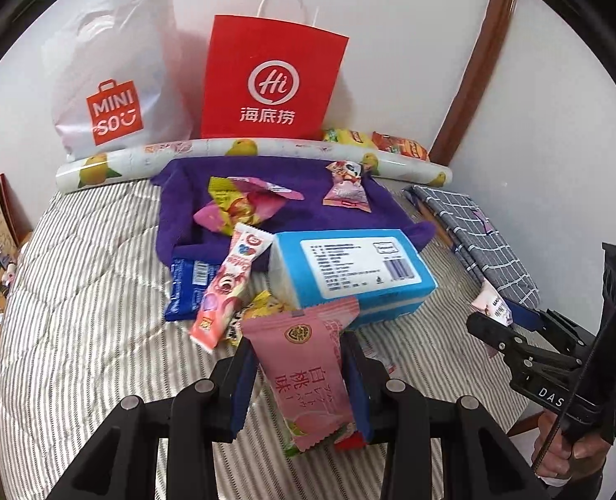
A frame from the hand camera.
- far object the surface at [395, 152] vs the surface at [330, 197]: the surface at [395, 152]
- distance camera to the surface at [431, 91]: 0.563m
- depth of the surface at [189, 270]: 0.210m
